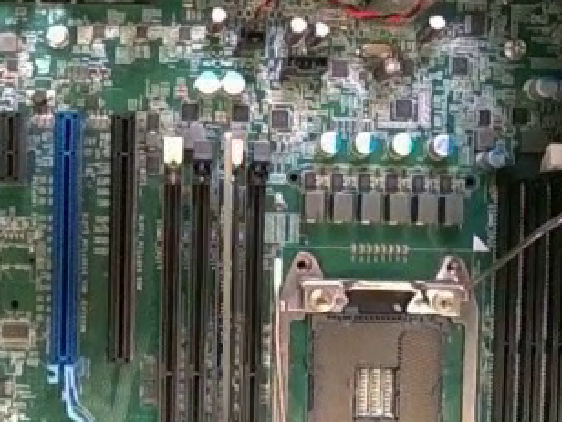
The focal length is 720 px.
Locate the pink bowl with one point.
This photo doesn't show any pink bowl.

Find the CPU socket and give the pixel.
column 376, row 390

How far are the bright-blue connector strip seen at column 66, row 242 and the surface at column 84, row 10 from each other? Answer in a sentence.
A string stretched from the bright-blue connector strip seen at column 66, row 242 to the surface at column 84, row 10 would measure 3.4 inches.

